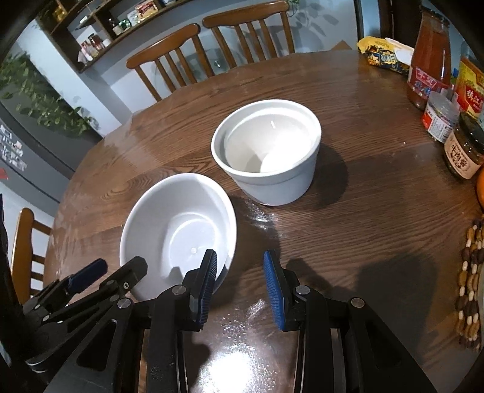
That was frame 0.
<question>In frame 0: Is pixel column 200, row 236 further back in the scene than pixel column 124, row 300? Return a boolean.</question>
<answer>True</answer>
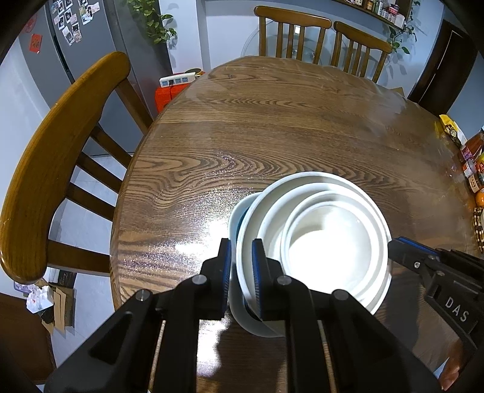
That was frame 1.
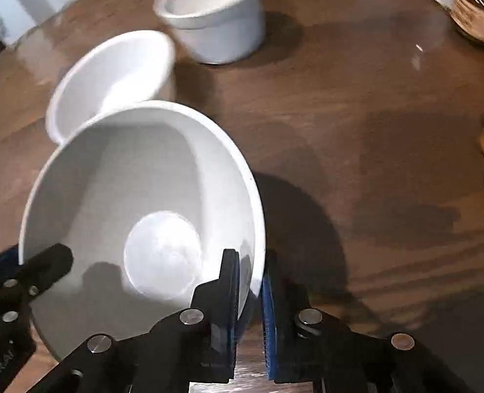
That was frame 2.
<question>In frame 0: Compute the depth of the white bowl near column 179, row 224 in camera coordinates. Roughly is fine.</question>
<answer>18 cm.</answer>
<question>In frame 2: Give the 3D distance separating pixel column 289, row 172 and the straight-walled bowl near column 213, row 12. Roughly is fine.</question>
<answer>13 cm.</answer>
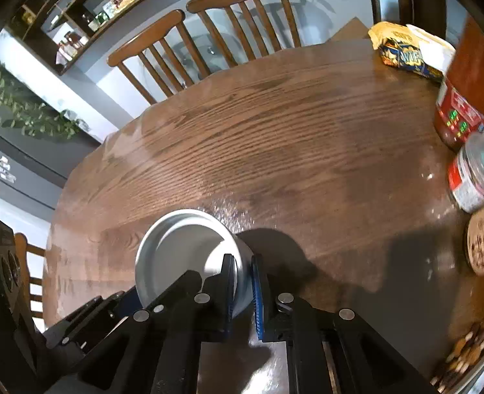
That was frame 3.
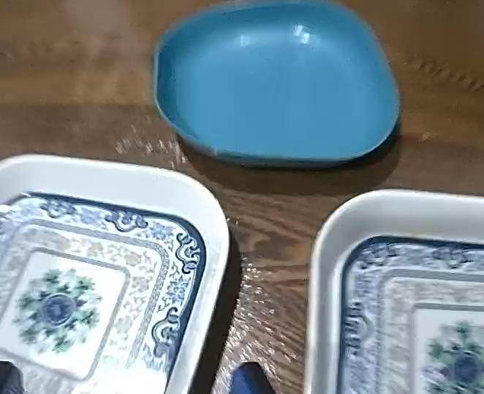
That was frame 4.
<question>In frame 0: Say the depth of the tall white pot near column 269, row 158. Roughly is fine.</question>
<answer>17 cm.</answer>
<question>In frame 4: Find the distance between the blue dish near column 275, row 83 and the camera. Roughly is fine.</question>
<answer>28 cm.</answer>
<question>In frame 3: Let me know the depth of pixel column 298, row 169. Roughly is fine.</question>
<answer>17 cm.</answer>
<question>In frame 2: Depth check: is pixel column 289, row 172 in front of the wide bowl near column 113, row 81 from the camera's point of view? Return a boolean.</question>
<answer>True</answer>
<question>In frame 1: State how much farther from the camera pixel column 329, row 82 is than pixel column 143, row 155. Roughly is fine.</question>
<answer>12 cm.</answer>
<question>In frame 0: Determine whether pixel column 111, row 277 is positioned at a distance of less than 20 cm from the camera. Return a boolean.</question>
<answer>True</answer>
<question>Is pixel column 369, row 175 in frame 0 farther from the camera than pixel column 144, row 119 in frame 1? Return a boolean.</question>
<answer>False</answer>
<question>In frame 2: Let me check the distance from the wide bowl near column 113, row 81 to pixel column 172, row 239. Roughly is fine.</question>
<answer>17 cm.</answer>
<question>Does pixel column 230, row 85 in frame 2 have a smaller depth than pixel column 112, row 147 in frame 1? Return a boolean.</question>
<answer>True</answer>
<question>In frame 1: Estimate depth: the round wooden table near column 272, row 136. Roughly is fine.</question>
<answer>27 cm.</answer>
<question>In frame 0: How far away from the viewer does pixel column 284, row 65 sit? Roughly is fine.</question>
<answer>29 cm.</answer>
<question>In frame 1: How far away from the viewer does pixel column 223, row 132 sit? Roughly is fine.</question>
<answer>27 cm.</answer>
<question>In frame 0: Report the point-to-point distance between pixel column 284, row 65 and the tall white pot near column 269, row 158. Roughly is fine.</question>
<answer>27 cm.</answer>
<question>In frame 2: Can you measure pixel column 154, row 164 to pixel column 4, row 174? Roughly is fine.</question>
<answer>26 cm.</answer>
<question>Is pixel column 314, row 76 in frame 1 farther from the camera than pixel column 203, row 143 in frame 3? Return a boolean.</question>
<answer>True</answer>
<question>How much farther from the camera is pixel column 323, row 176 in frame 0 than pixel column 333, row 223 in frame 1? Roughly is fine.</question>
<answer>3 cm.</answer>
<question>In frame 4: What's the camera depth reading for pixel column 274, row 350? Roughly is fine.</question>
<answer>19 cm.</answer>
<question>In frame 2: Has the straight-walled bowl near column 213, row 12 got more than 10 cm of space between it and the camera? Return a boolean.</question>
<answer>True</answer>
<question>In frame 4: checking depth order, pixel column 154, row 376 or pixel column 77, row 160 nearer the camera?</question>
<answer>Pixel column 154, row 376.</answer>
